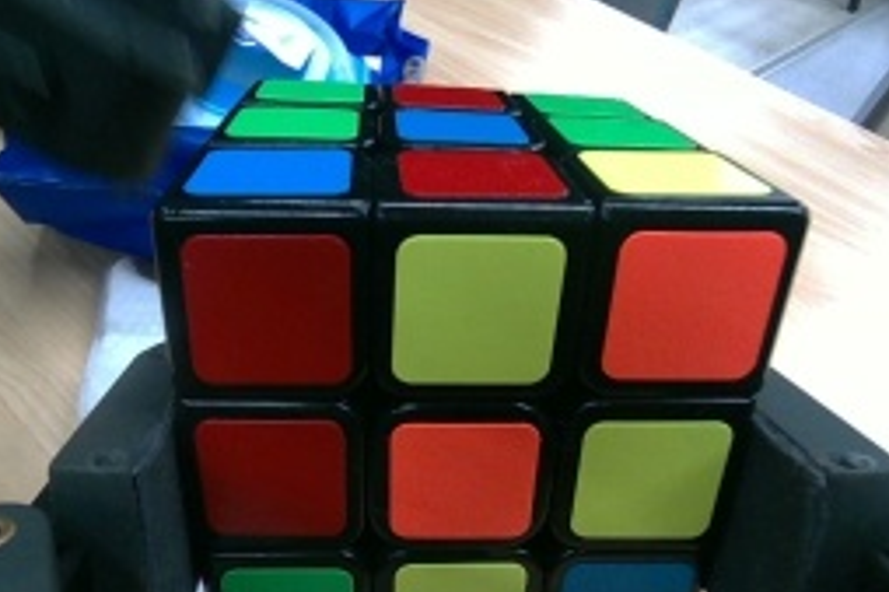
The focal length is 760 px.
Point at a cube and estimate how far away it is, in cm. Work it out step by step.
Pixel: (460, 376)
Edge pixels: (176, 373), (761, 373)
Size in pixels = 761 - 176 = 585 px
Real size: about 5.7 cm
Depth = focal length * real size / size in pixels = 760 * 5.7 / 585 = 7.4 cm
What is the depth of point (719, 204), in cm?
6.6
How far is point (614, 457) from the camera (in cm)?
7.7
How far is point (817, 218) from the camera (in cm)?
35.7
